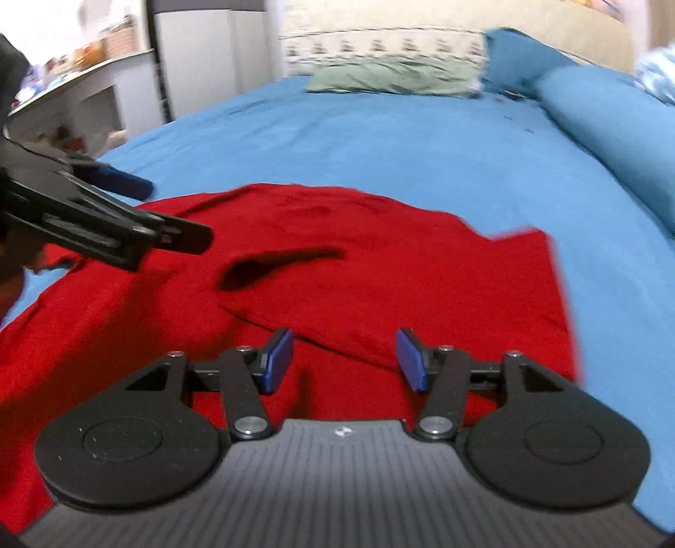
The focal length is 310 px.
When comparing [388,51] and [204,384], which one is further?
[388,51]

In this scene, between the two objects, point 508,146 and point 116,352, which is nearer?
point 116,352

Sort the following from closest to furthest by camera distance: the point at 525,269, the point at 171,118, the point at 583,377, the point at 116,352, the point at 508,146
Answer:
the point at 583,377 → the point at 116,352 → the point at 525,269 → the point at 508,146 → the point at 171,118

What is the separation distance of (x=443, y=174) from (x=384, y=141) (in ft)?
0.56

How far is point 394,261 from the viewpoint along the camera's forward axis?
0.25m

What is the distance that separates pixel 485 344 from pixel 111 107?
5.138ft

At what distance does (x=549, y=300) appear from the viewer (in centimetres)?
19.8

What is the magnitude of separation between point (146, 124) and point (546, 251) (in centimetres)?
124.2

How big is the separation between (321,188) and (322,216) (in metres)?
0.07

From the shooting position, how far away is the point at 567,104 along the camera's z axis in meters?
0.56

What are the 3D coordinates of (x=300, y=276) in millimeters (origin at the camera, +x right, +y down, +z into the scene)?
(-32, 5, 242)

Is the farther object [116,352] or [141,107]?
[141,107]

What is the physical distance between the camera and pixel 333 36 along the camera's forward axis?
1298 millimetres

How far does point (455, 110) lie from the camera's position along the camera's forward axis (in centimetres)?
75.5

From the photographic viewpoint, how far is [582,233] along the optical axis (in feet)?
0.90

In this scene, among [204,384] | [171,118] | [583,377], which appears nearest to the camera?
[204,384]

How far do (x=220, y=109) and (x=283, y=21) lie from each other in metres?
1.10

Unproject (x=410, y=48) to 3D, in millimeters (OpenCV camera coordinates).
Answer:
(328, -1062, 1210)

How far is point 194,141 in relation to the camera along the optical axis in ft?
2.10

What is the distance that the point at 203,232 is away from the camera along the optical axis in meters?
0.16

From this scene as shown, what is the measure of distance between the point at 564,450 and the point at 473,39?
1616mm

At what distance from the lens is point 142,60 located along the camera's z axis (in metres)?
0.77

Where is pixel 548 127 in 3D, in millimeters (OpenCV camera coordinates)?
(572, -394, 663)
